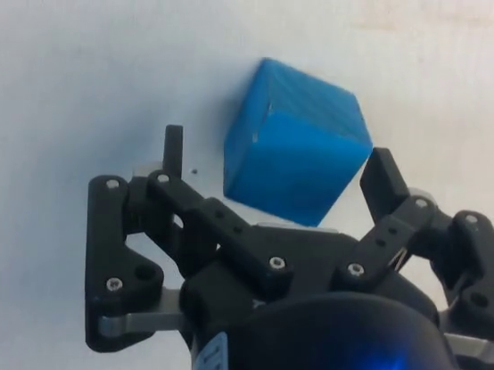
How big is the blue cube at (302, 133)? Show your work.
Real span ≈ 6.8 cm
Endpoints: (269, 212), (325, 82)
Span in the image = sqrt((325 - 269)^2 + (212 - 82)^2) = 142 px
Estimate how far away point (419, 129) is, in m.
0.28
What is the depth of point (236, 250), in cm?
14.5
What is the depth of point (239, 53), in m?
0.26
